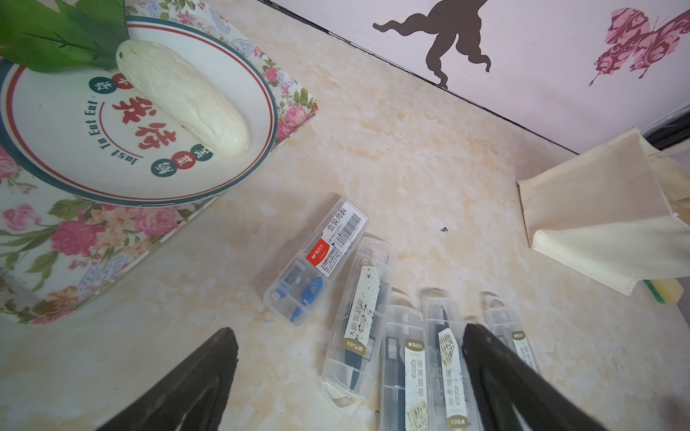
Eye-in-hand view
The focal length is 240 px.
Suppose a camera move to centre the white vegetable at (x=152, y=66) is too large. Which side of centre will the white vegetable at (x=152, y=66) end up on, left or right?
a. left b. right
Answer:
b
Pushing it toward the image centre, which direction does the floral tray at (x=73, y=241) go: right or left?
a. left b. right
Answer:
b
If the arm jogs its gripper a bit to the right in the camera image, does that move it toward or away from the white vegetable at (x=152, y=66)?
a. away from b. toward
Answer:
a
